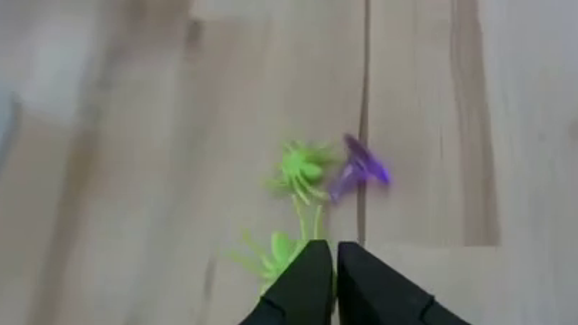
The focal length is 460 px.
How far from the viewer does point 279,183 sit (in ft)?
0.58

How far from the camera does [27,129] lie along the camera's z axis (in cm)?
22.3

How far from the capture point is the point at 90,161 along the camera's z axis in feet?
0.67

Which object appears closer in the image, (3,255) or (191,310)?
(191,310)

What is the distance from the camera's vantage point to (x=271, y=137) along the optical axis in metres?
0.19

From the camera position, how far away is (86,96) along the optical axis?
0.22 metres

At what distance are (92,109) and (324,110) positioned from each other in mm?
112

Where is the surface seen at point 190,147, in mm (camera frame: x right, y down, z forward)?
(-41, -6, 194)

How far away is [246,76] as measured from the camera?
0.20 m

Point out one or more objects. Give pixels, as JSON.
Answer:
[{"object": "yellow-green spider trinket", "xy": [277, 258]}]

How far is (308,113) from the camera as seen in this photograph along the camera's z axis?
0.19m

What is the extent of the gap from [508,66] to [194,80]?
129mm

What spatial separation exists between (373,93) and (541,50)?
2.50 inches

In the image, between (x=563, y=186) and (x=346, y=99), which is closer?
(x=563, y=186)

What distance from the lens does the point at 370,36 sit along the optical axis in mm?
195

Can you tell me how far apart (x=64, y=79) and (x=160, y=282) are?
12.4 centimetres

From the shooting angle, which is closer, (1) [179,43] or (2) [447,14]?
(2) [447,14]

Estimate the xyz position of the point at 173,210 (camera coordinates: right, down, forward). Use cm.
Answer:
(-4.6, 1.9, 18.3)
